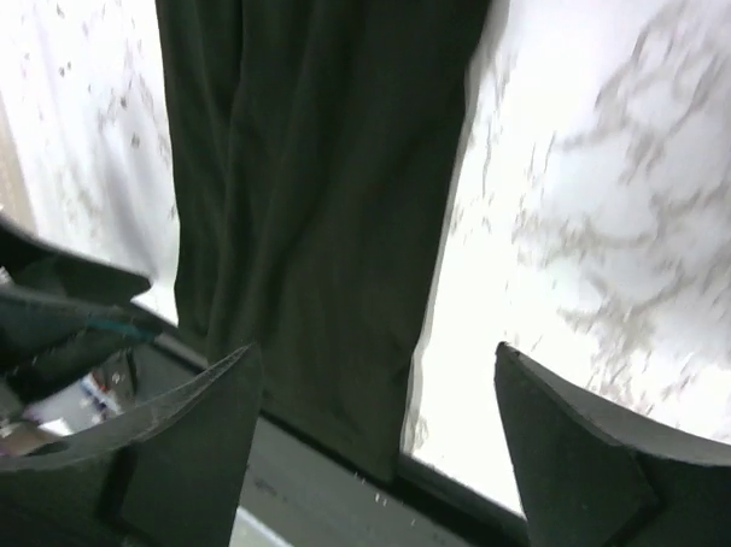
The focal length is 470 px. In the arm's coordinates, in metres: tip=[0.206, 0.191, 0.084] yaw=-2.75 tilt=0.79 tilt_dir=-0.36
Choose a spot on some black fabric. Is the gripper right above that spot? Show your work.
Black fabric: at (317, 111)
Spot straight below the gripper: (477, 289)
Gap right in the picture ~ -0.068 m
Gap up in the picture ~ 0.073 m
Picture right, in the arm's axes = (cos(yaw), sin(yaw)) = (cos(-2.75), sin(-2.75)) = (-0.924, -0.382)
Picture up, in the arm's axes = (-sin(yaw), cos(yaw)) = (0.382, -0.924)
Move = gap right * picture right + gap up * picture up = -0.068 * (-0.924, -0.382) + 0.073 * (0.382, -0.924) = (0.091, -0.041) m
New position = tip + move = (0.206, 0.191) + (0.091, -0.041) = (0.297, 0.150) m
Length of the move = sqrt(0.091**2 + (-0.041)**2) = 0.100 m
Lined up (within 0.02 m)? 0.100 >= 0.02, so no
